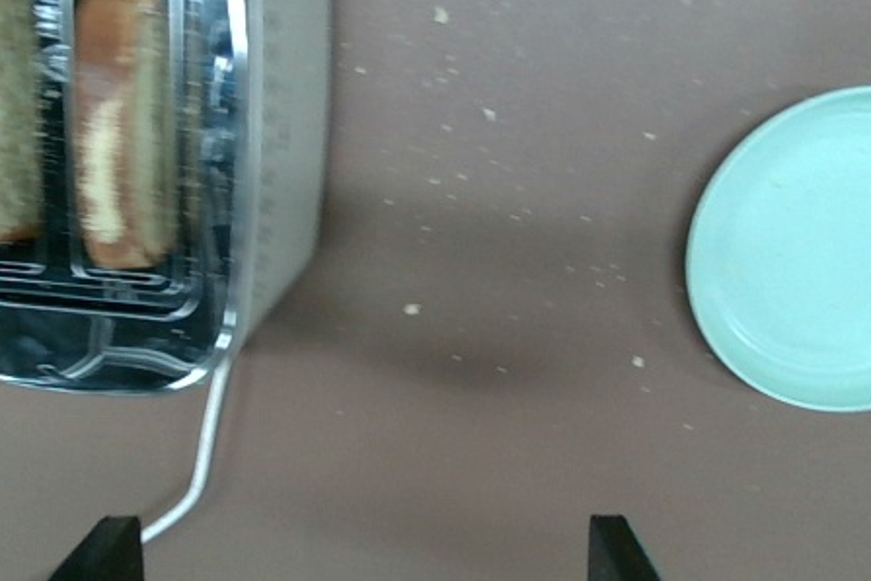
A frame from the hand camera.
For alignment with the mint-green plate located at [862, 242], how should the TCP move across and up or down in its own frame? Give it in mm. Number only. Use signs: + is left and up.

-284, 38

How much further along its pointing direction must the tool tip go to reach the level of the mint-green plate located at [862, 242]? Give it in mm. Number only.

301

